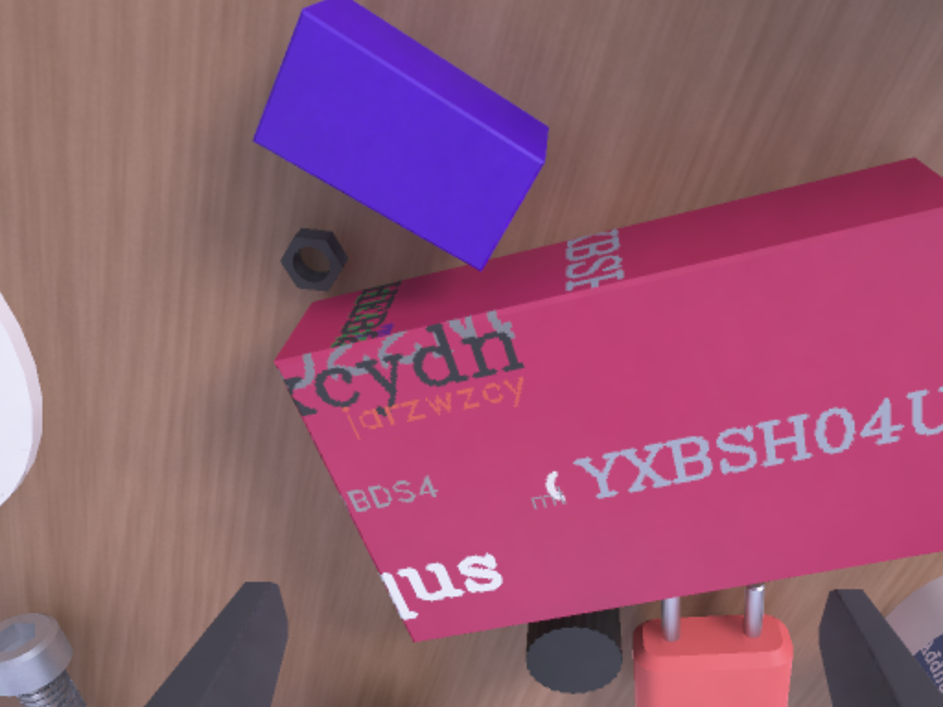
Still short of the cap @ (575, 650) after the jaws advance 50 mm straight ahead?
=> no
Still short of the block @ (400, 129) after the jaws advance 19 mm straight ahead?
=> yes
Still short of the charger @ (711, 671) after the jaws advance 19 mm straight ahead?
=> yes
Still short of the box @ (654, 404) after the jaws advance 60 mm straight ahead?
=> no
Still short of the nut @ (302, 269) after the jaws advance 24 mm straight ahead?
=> yes
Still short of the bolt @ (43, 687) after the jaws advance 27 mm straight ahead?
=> yes
